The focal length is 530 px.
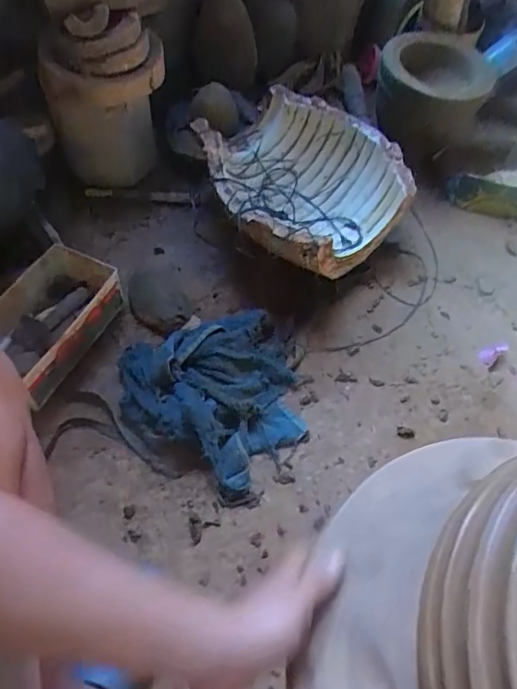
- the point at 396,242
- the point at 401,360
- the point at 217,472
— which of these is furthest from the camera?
the point at 396,242

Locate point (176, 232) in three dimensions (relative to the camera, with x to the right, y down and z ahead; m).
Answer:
(-0.147, -0.201, 0.954)

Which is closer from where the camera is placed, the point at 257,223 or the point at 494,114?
the point at 257,223

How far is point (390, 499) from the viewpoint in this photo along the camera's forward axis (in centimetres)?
49.5

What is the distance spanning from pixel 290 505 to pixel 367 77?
0.864 metres

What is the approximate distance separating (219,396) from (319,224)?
0.388 meters

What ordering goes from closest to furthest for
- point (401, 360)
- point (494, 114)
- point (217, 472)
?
point (217, 472), point (401, 360), point (494, 114)

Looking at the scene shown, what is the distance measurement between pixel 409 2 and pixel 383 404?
891mm

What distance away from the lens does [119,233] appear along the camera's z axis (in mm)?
969

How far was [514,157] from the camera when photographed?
109.0cm

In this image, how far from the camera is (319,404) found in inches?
32.94

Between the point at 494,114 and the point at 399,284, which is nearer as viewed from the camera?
the point at 399,284

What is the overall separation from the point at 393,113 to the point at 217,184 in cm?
43.4

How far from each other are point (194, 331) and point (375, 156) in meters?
0.456

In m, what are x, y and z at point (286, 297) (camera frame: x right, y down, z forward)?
(0.048, -0.079, 0.905)

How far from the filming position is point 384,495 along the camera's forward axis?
0.497m

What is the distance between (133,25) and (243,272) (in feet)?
1.291

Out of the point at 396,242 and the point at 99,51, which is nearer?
the point at 99,51

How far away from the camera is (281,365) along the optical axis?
847 millimetres

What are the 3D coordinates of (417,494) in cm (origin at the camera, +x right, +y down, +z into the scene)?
(14.8, 13.9, 49.5)

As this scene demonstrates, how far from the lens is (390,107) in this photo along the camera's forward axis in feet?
3.447

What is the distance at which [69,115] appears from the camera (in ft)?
2.999

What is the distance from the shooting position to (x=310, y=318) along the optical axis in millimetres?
900
